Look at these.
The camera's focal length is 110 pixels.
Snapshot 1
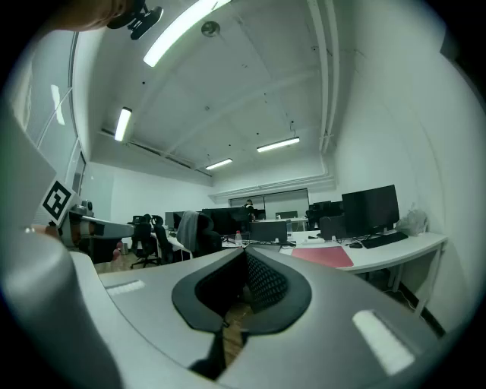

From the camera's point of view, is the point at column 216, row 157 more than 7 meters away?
No
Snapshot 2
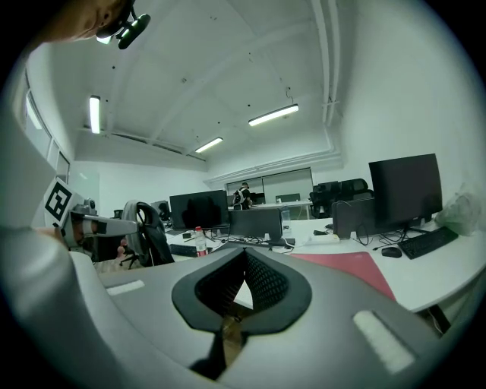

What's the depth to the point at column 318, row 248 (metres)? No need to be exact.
About 0.6 meters from the camera.
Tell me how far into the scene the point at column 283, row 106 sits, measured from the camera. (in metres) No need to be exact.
Depth: 2.6 meters.
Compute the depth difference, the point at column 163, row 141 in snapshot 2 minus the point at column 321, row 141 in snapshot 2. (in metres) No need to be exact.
0.6 meters.
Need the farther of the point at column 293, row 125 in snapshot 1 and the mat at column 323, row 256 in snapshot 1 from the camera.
The point at column 293, row 125 in snapshot 1.
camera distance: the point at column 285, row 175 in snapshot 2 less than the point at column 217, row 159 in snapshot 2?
Yes
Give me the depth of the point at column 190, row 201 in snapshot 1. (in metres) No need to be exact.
It's roughly 4.5 meters from the lens.
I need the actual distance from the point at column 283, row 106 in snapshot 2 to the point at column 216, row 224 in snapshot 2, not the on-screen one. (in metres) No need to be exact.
~3.3 meters
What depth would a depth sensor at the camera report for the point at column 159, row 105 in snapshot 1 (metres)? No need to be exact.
It's about 1.9 meters away.
